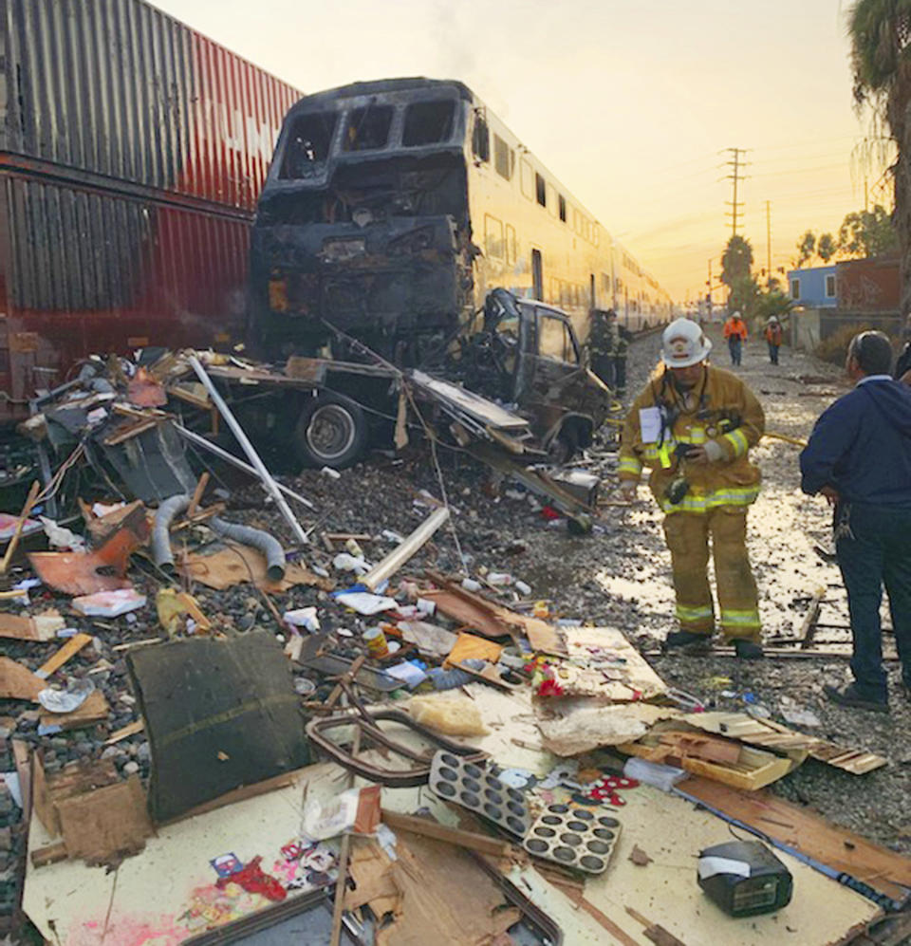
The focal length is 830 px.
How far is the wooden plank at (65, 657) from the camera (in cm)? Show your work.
Edge pixels: (37, 677), (88, 634)
Real size ≈ 33.0 cm
Size in the image = √((88 − 37)² + (677 − 634)²) = 67 px
Depth = focal length × real size ÷ size in the image = 830 × 33.0 ÷ 67 = 408.8 cm
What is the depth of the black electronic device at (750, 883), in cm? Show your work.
Edge pixels: (696, 878), (792, 878)
Real size ≈ 29.0 cm
Size in the image = 792 − 696 = 96 px
Depth = focal length × real size ÷ size in the image = 830 × 29.0 ÷ 96 = 250.7 cm
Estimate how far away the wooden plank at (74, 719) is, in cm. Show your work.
Edge pixels: (41, 724), (107, 702)
Real size ≈ 30.3 cm
Size in the image = √((107 − 41)² + (724 − 702)²) = 70 px
Depth = focal length × real size ÷ size in the image = 830 × 30.3 ÷ 70 = 359.3 cm
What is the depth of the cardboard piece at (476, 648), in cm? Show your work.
Edge pixels: (449, 651), (501, 652)
Real size ≈ 28.8 cm
Size in the image = √((501 − 449)² + (652 − 651)²) = 52 px
Depth = focal length × real size ÷ size in the image = 830 × 28.8 ÷ 52 = 459.7 cm
